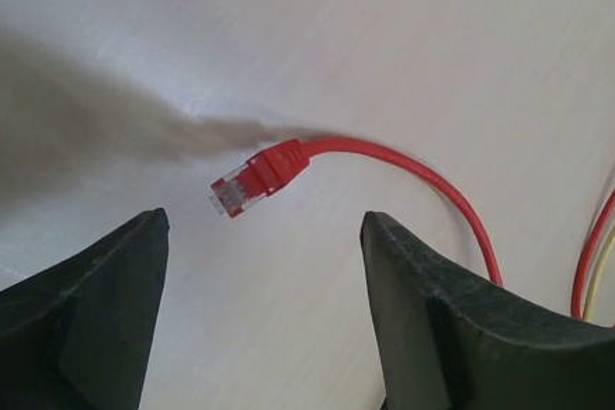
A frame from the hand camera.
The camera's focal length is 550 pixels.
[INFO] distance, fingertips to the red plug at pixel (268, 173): 0.016 metres
